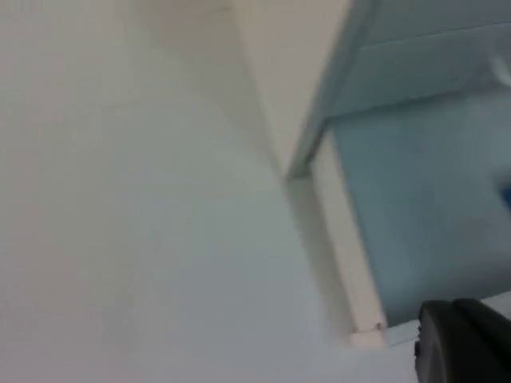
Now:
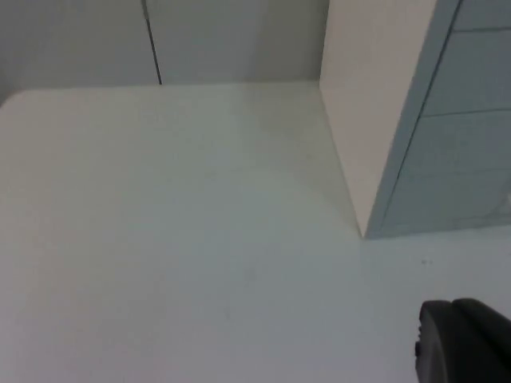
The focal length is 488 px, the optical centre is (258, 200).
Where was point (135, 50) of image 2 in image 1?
out of view
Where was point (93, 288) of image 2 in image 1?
out of view
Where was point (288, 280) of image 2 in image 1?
[196, 251]
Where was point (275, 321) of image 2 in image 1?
[187, 304]
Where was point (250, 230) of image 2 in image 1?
[142, 194]
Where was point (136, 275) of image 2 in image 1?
[5, 276]
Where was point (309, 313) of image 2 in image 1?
[224, 286]
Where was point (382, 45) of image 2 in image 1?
out of view
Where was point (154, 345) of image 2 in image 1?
[43, 361]
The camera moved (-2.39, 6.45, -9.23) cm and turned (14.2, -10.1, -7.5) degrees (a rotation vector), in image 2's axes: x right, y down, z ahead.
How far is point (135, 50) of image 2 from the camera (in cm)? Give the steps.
Match in image 1: out of view, so can't triangulate
Estimated depth: about 66.4 cm
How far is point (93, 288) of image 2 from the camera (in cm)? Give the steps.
Match in image 1: out of view, so can't triangulate
Estimated depth: about 49.9 cm
